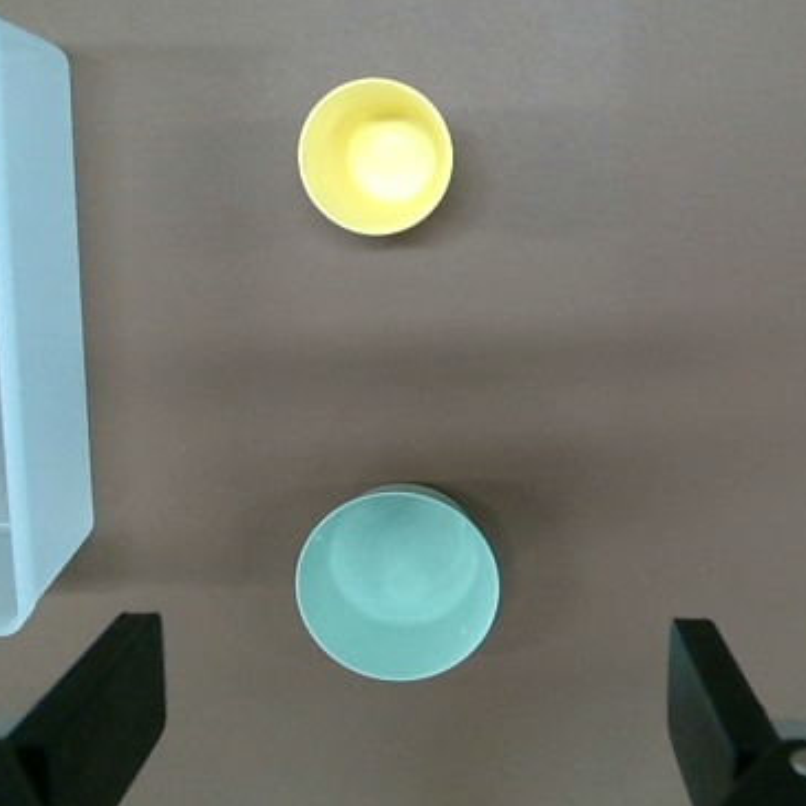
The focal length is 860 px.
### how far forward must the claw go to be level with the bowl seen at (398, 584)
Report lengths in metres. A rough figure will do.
about 0.38m

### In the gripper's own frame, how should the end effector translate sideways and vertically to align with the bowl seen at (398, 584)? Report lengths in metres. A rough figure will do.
left by 0.04m, down by 0.15m

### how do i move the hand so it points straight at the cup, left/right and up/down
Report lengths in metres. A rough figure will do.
left by 0.05m, up by 0.12m

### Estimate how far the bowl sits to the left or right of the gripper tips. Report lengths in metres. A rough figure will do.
left by 0.04m

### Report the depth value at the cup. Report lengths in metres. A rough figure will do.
about 0.50m

